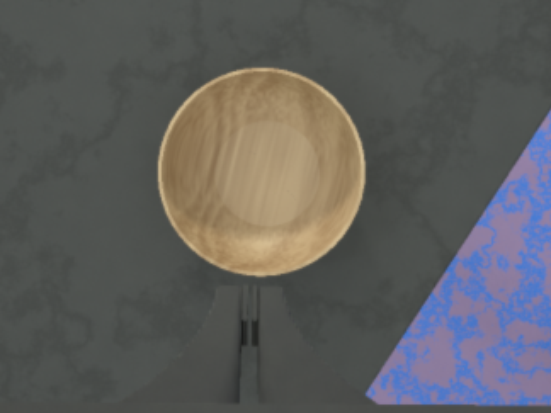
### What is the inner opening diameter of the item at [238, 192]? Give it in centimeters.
10.6cm

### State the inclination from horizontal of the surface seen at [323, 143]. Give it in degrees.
40°

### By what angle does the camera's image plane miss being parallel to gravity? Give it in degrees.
85°

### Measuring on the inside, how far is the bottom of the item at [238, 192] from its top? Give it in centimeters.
3.7cm

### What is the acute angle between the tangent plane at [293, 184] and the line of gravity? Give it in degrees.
90°

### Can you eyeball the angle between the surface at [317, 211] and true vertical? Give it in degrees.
51°

